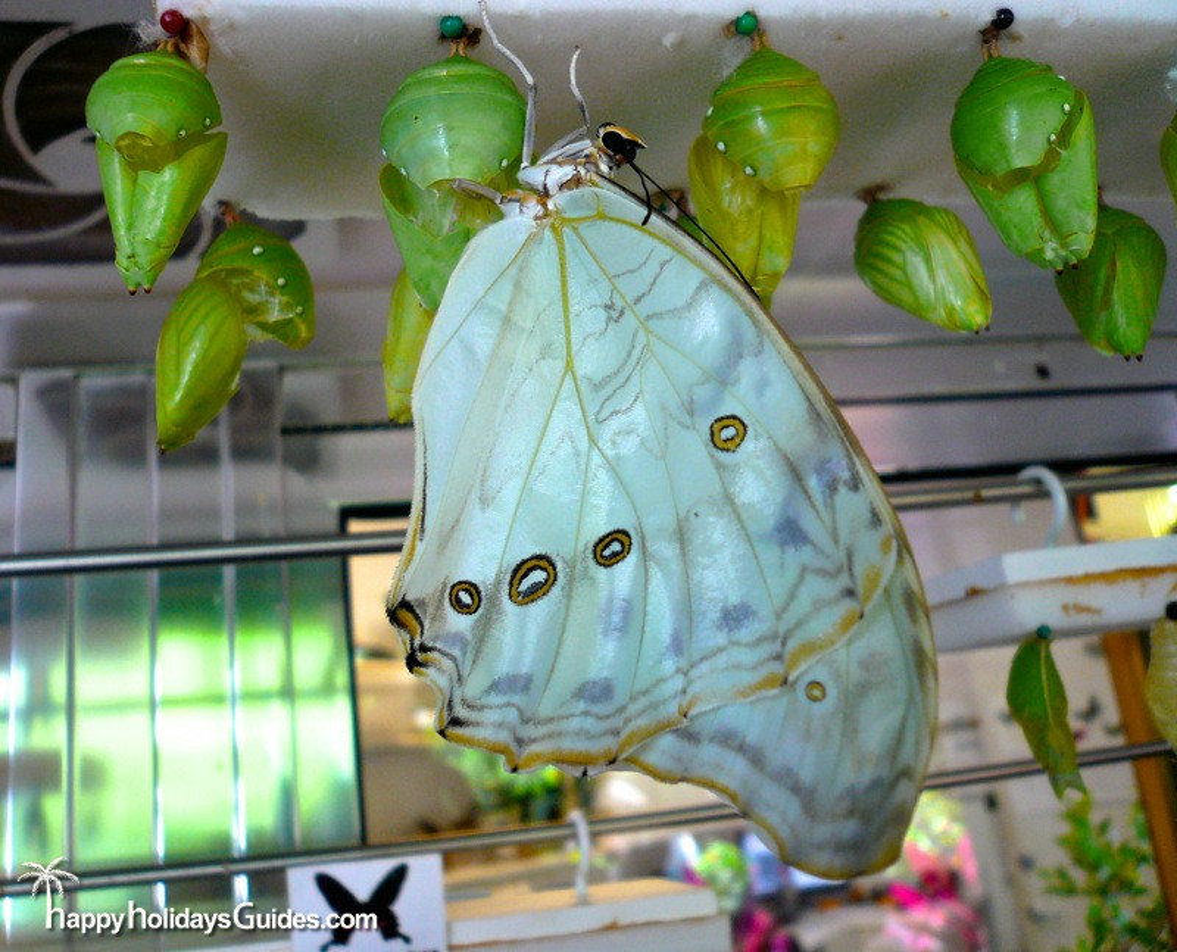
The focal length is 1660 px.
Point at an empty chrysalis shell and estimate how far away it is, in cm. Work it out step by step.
Location: (153, 156)
Opposite edges: (147, 289), (159, 50)
Span in the image = √((159 - 147)² + (289 - 50)²) = 239 px
Physical span ≈ 2.8 cm
Depth = focal length · physical span / span in the image = 1660 · 2.8 / 239 = 19.4 cm
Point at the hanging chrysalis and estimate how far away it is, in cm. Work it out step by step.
Location: (762, 158)
Opposite edges: (754, 16), (756, 293)
Span in the image = √((756 - 754)² + (293 - 16)²) = 277 px
Physical span ≈ 3.4 cm
Depth = focal length · physical span / span in the image = 1660 · 3.4 / 277 = 20.4 cm
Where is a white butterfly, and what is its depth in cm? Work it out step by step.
Location: (659, 534)
Opposite edges: (477, 240), (859, 870)
Span in the image = √((859 - 477)² + (870 - 240)²) = 737 px
Physical span ≈ 8.9 cm
Depth = focal length · physical span / span in the image = 1660 · 8.9 / 737 = 20.0 cm
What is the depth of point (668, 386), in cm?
20.1
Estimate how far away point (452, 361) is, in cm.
19.9
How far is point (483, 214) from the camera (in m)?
0.201
